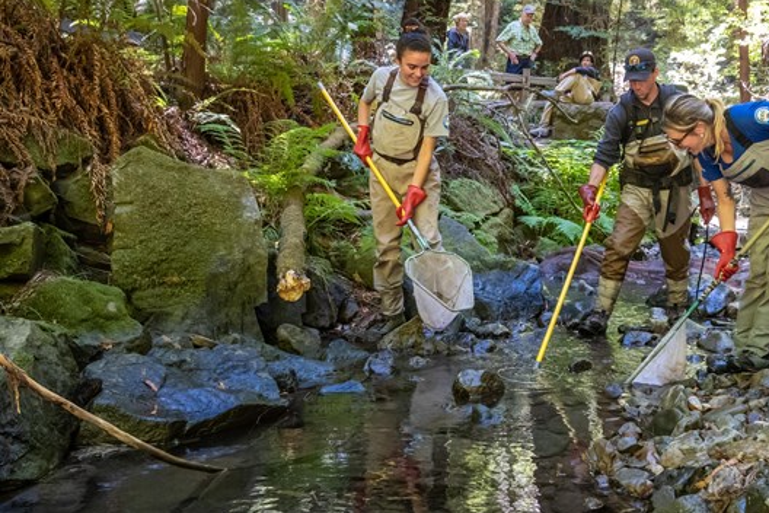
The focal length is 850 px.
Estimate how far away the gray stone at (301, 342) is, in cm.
658.2
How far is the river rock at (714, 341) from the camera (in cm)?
678.5
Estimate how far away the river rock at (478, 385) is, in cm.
540.2
